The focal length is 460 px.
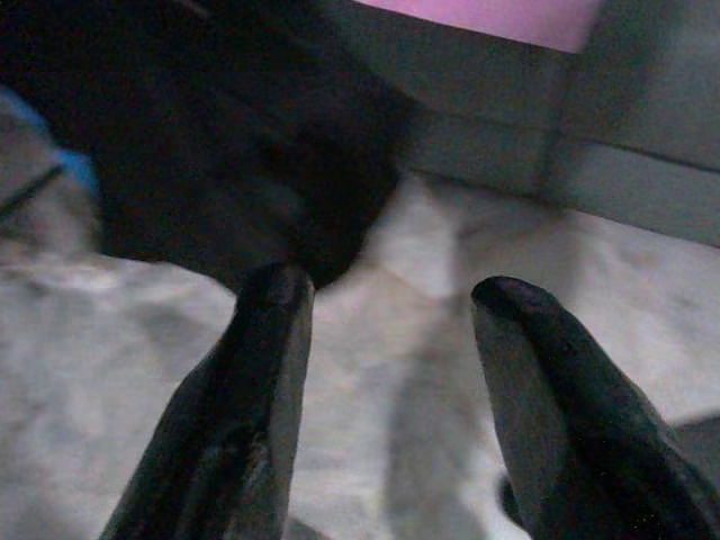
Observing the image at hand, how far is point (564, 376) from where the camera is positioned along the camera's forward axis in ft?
0.208

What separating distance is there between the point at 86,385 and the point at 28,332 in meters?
0.205

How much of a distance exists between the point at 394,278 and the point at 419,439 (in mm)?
294

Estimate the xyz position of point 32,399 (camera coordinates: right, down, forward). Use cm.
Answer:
(-61.7, 24.2, 84.4)

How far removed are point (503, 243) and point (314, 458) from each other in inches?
20.29

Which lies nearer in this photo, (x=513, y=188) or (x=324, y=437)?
(x=324, y=437)

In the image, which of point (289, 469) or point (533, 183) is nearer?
point (289, 469)

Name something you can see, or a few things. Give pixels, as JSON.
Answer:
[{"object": "grey sofa", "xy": [564, 135]}]

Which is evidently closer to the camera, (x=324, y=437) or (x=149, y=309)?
(x=324, y=437)

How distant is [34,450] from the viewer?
31.38 inches

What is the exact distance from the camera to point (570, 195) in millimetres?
834

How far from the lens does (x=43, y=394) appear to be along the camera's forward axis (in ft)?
2.772

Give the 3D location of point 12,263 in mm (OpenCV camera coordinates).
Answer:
(-805, -14, 1040)

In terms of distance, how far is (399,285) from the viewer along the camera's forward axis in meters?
0.853

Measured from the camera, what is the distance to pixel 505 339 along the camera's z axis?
0.082 metres

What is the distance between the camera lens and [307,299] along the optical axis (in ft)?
0.273

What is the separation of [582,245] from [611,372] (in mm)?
887

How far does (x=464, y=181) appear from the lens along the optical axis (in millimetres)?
924
